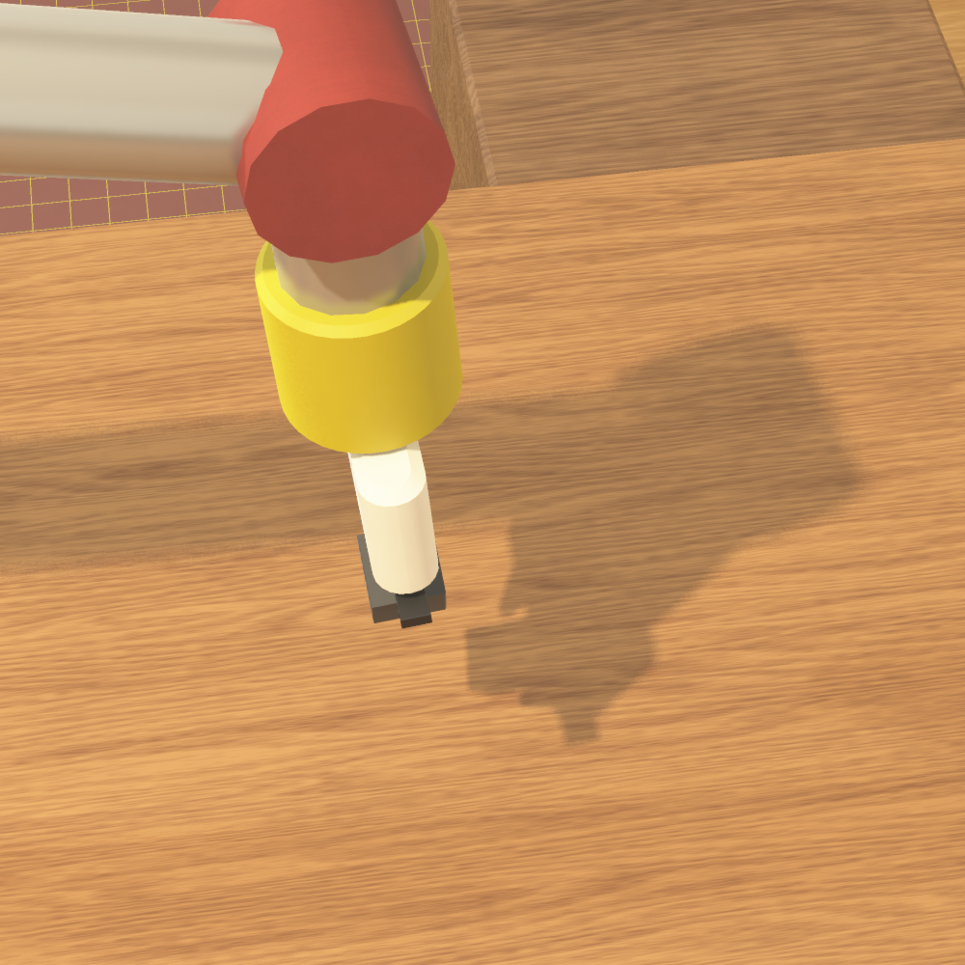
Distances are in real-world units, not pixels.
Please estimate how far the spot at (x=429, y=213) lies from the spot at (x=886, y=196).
56.7 cm.
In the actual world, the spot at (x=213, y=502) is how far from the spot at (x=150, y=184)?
114.5 cm.
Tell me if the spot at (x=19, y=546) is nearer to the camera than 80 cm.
No.
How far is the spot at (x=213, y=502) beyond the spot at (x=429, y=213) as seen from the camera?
38.0 cm.
